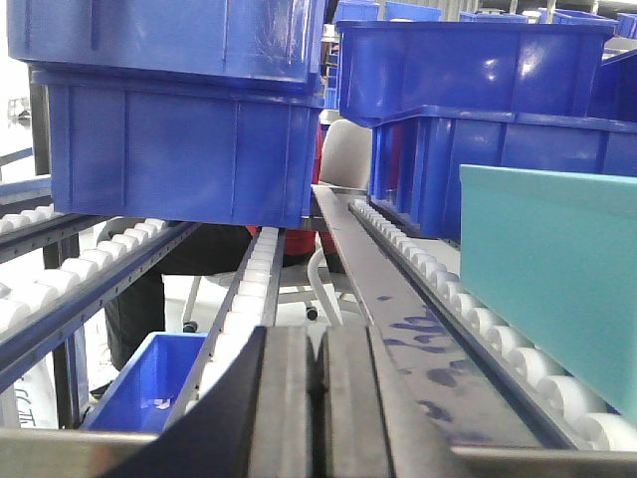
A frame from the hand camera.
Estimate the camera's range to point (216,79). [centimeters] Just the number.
55.6
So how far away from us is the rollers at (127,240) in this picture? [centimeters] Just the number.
56.5
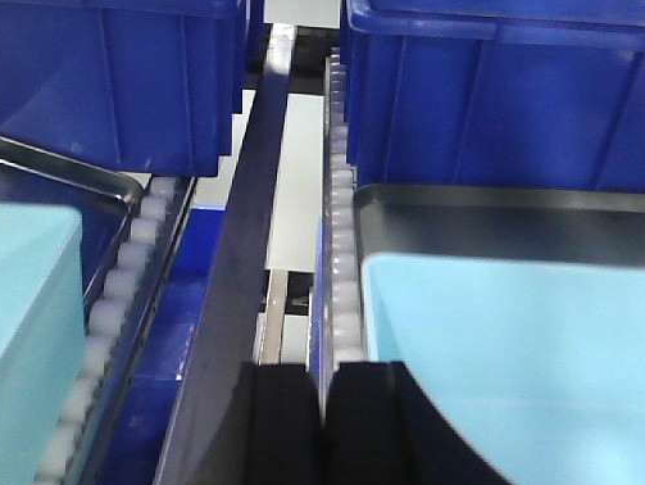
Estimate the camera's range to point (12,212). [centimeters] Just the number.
36.7
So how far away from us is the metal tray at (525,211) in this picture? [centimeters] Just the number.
58.9
